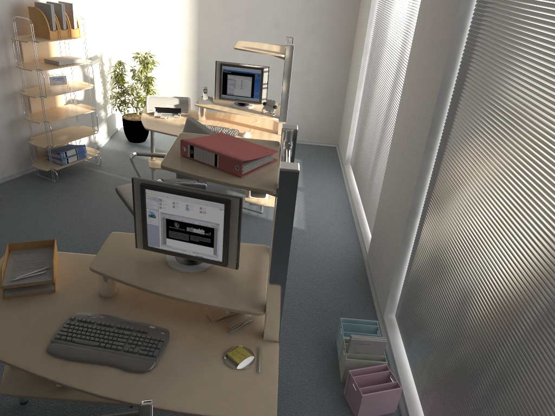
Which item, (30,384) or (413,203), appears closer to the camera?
(30,384)

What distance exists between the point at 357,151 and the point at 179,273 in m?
3.59

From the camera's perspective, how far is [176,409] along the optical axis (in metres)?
1.78

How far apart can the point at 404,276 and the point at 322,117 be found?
3617 mm

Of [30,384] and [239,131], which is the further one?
[239,131]

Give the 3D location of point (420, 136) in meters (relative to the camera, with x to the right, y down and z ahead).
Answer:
(0.87, -0.43, 2.93)

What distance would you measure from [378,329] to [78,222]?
2.77m

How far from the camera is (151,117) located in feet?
15.5

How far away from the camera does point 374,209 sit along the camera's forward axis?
4.30 m

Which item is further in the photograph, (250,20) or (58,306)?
(250,20)

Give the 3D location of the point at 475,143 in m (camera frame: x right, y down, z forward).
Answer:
(0.94, -0.31, 2.30)

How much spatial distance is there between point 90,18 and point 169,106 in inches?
58.8

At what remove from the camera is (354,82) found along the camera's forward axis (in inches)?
225

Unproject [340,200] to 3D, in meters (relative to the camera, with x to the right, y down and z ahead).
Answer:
(0.67, -0.08, 5.13)

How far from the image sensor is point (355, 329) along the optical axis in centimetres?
312

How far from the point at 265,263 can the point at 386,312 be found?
4.55 ft

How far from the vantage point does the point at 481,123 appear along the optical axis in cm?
225

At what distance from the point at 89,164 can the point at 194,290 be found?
3759 mm

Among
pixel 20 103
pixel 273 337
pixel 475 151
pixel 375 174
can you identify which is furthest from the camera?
pixel 20 103

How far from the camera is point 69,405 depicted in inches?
102

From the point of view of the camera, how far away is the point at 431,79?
2.82 metres

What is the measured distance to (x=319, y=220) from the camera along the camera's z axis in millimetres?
4704

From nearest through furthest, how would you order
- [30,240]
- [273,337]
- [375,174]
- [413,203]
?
[273,337], [413,203], [30,240], [375,174]
